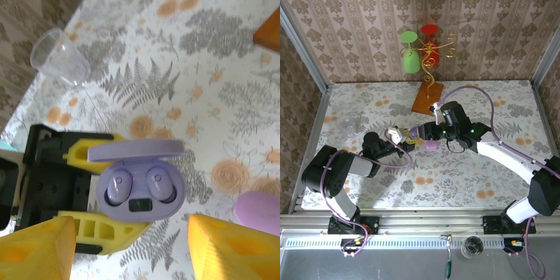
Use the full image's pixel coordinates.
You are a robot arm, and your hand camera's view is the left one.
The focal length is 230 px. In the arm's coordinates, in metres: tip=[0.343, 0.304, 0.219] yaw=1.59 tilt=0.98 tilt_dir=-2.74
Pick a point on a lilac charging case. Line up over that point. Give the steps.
Lilac charging case: at (142, 188)
Where the gripper would land: (218, 238)
Gap right in the image ≈ -0.015 m
Gap up in the image ≈ 0.027 m
Image right, in the arm's axes = (cos(yaw), sin(yaw)) = (cos(1.59), sin(1.59)) = (-0.019, 1.000)
Image up, in the arm's axes = (-sin(yaw), cos(yaw)) = (-1.000, -0.019)
Move = gap right * image right + gap up * image up = -0.015 * (-0.019, 1.000) + 0.027 * (-1.000, -0.019) = (-0.027, -0.016) m
Target = tip + move = (0.343, 0.304) + (-0.027, -0.016) = (0.316, 0.288) m
Distance to move = sqrt((-0.027)^2 + (-0.016)^2) = 0.031 m
Already lined up (within 0.02 m)? 0.031 >= 0.02, so no
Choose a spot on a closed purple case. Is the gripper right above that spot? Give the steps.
Closed purple case: at (269, 215)
Where the gripper would land: (218, 238)
Gap right in the image ≈ 0.054 m
Gap up in the image ≈ 0.018 m
Image right, in the arm's axes = (cos(yaw), sin(yaw)) = (cos(1.59), sin(1.59)) = (-0.019, 1.000)
Image up, in the arm's axes = (-sin(yaw), cos(yaw)) = (-1.000, -0.019)
Move = gap right * image right + gap up * image up = 0.054 * (-0.019, 1.000) + 0.018 * (-1.000, -0.019) = (-0.019, 0.054) m
Target = tip + move = (0.343, 0.304) + (-0.019, 0.054) = (0.324, 0.358) m
Distance to move = sqrt((-0.019)^2 + 0.054^2) = 0.057 m
Lined up (within 0.02 m)? 0.057 >= 0.02, so no
